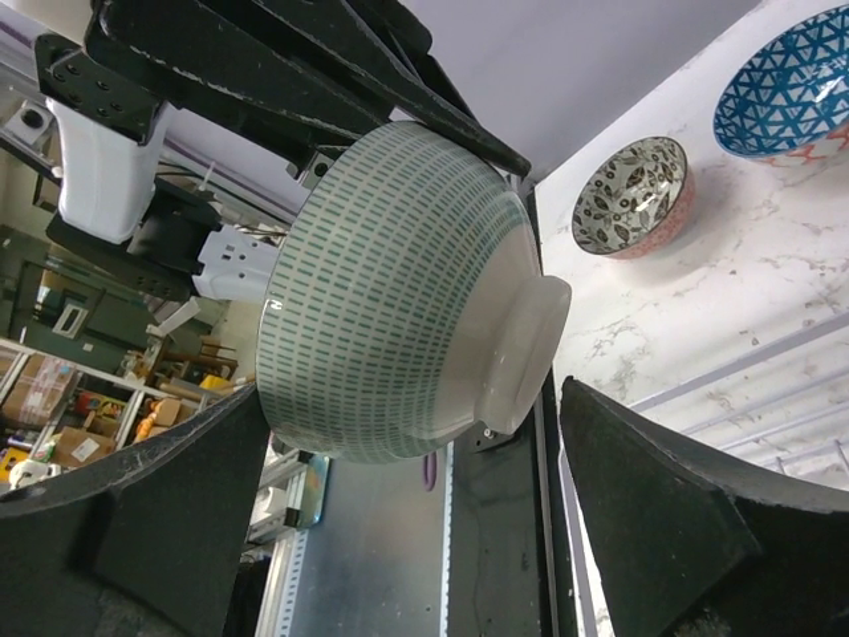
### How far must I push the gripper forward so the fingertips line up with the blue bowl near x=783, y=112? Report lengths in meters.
Moving straight along its axis, the tool tip reaches the level of the blue bowl near x=783, y=112 after 0.302 meters.

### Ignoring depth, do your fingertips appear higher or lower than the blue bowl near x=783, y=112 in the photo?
The fingertips are lower in the photo.

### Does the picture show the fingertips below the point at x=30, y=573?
No.

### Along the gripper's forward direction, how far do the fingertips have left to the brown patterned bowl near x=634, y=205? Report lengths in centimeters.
Depth-wise, along the approach, the brown patterned bowl near x=634, y=205 lies in front of the fingers by 32.5 centimeters.

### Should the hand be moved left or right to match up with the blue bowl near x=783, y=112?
To grasp the blue bowl near x=783, y=112, the jaws have to slide right.

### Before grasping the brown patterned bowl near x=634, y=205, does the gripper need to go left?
No

